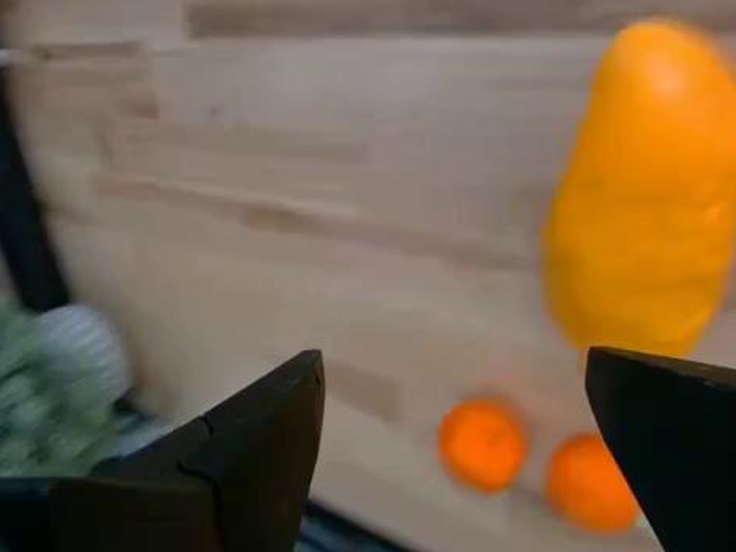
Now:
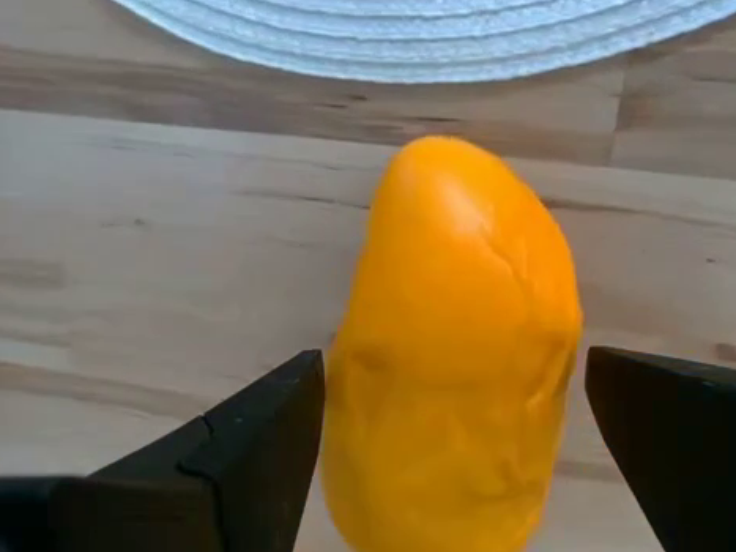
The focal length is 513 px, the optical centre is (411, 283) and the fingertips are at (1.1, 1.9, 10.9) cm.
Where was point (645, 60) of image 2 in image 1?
out of view
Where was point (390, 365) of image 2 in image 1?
[606, 187]
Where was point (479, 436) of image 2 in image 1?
[665, 235]
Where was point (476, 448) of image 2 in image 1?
[664, 242]
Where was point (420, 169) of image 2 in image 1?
[632, 51]
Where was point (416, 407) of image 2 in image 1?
[618, 214]
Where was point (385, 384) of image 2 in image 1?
[597, 200]
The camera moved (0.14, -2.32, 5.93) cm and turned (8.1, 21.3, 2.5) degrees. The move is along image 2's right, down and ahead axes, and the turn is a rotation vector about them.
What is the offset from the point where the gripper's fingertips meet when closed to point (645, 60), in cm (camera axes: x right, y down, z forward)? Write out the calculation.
Match in image 1: out of view, so can't triangulate
Depth: about 12.7 cm
Right of the camera = (x - centre x) * depth / focal length = (645 - 411) * 12.7 / 513 = 5.8 cm
Down from the camera = (y - centre y) * depth / focal length = (60 - 283) * 12.7 / 513 = -5.5 cm
Offset = (right, down, depth) - fingertips = (5.8, -5.5, 12.7) - (1.1, 1.9, 10.9) = (4.7, -7.4, 1.8) cm
Would closing now pinch that exact spot? no
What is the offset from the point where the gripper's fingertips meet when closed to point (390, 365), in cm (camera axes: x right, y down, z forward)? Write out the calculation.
Match in image 1: (606, 187)
Lens distortion: small
Without the rotation = (606, 187) rotated by (-8.1, -21.3, -2.5) degrees = (403, 261)
Parallax in y = 261 - 365 = -104 px
Pixels from centre = 261 - 283 = -22 px
Depth = (focal length * move down - pixels from centre * move ahead) / parallax = (513 * (-2.32) - (-22) * 5.93) / (-104) = (-1190.16 - (-130.46)) / (-104) = -1059.7 / (-104) = 10.2 cm
Right of the camera = (x - centre x) * depth / focal length = (390 - 411) * 10.2 / 513 = -0.4 cm
Down from the camera = (y - centre y) * depth / focal length = (365 - 283) * 10.2 / 513 = 1.6 cm
Offset = (right, down, depth) - fingertips = (-0.4, 1.6, 10.2) - (1.1, 1.9, 10.9) = (-1.5, -0.3, -0.7) cm
Would closing now pinch that exact spot? yes
